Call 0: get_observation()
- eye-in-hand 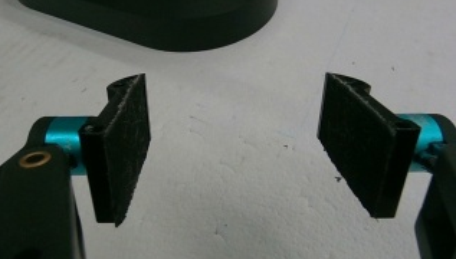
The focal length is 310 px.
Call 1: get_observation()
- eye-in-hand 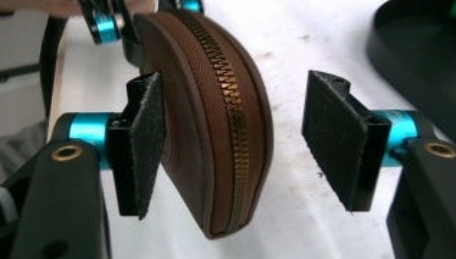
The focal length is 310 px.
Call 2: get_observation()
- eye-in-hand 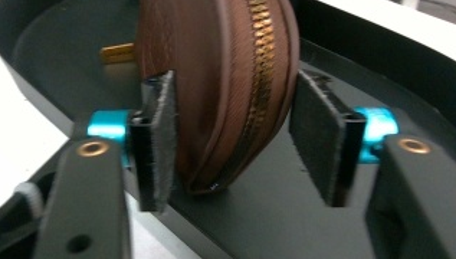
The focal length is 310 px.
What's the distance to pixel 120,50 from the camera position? 18.7 centimetres.
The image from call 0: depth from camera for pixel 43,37 25.7 centimetres, roughly.
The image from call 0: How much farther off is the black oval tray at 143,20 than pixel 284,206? Just about 6.3 centimetres.
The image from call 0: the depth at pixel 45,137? It's roughly 7.8 centimetres from the lens.
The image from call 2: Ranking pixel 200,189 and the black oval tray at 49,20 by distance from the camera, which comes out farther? The black oval tray at 49,20 is further.
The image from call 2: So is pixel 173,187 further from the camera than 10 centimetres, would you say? Yes.
